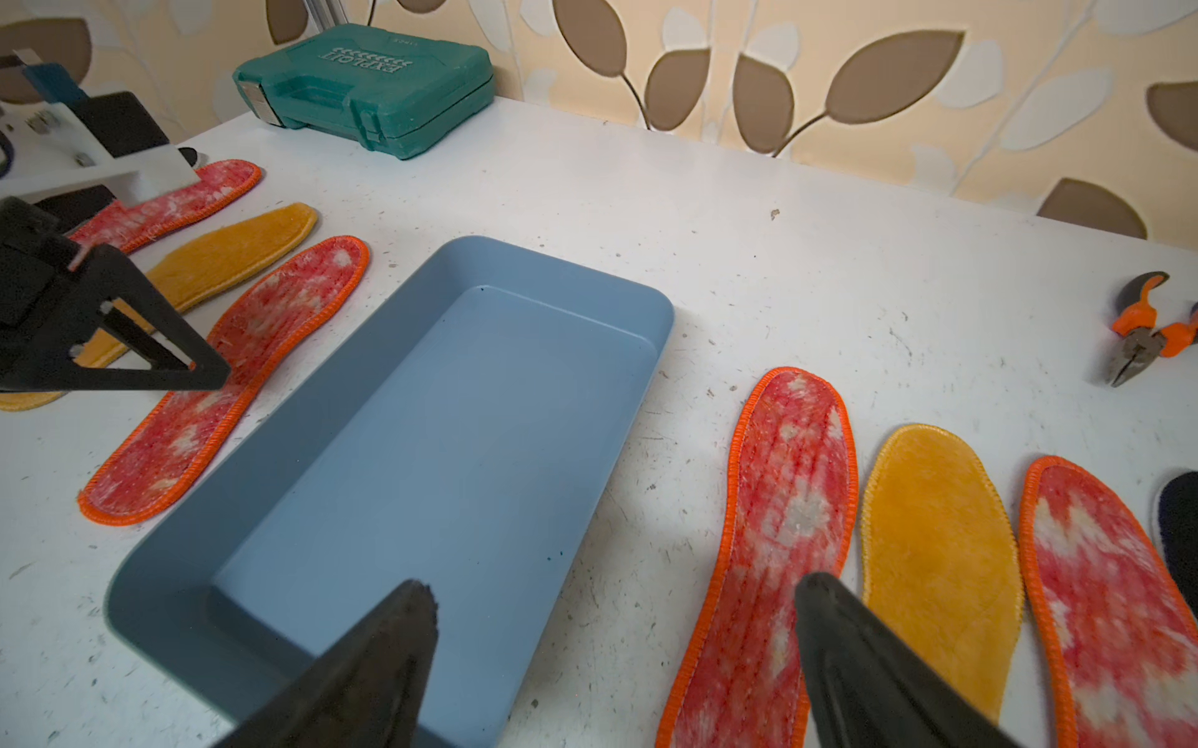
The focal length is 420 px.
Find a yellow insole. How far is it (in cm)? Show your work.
Pixel: (938, 541)
Endpoints: (864, 577), (1018, 571)
Size in the image = √((1018 − 864)² + (577 − 571)²) = 154 px
Physical size ≈ 8.1 cm
Distance = focal length × physical size ÷ size in the image = 420 × 8.1 ÷ 154 = 22.1 cm
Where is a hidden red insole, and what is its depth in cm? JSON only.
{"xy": [164, 455], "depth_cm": 25.8}
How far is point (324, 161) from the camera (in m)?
0.482
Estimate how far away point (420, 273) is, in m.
0.306
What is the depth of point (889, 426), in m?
0.281
